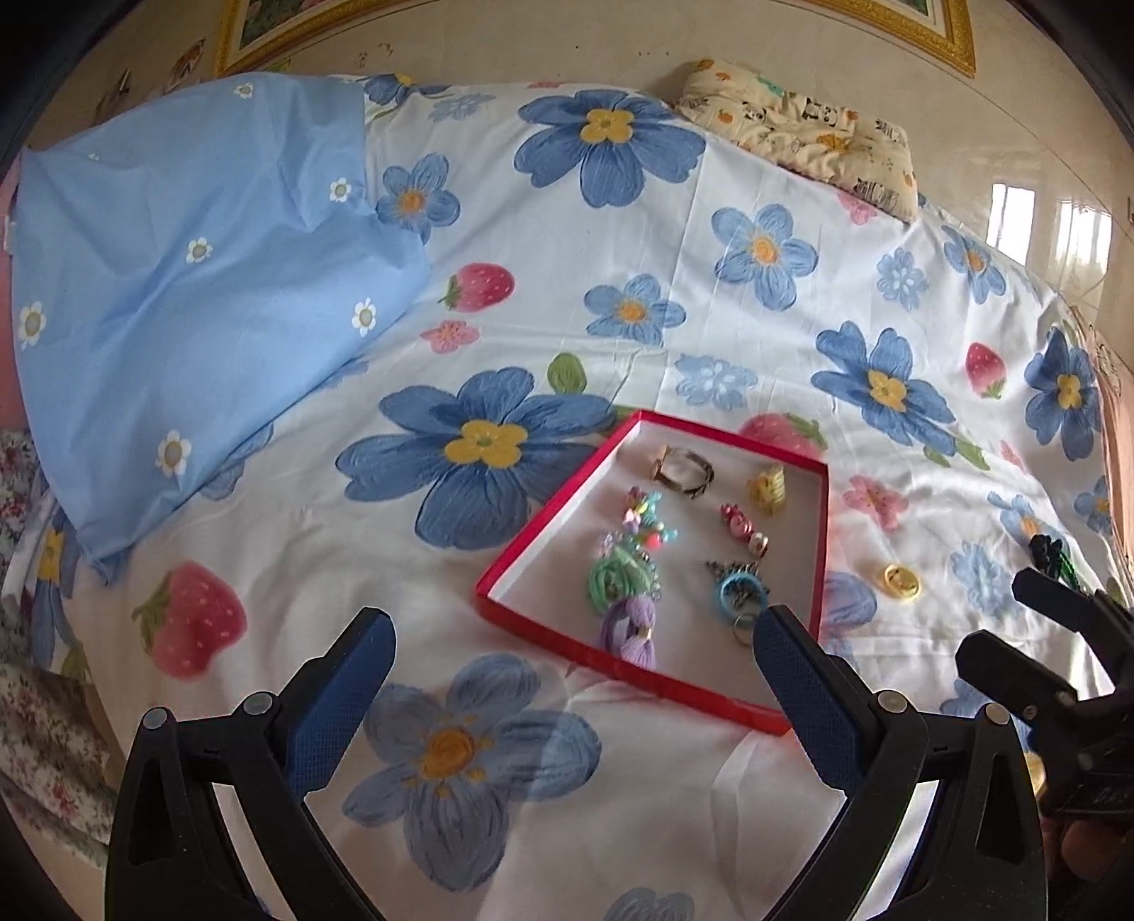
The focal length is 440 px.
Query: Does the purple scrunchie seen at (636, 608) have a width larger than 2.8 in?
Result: no
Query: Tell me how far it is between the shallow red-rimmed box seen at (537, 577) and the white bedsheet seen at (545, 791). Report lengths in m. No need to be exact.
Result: Estimated: 0.16 m.
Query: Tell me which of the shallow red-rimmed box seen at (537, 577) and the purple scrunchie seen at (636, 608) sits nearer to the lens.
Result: That would be the purple scrunchie.
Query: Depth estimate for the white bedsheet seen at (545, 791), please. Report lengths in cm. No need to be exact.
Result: It's roughly 17 cm from the lens.
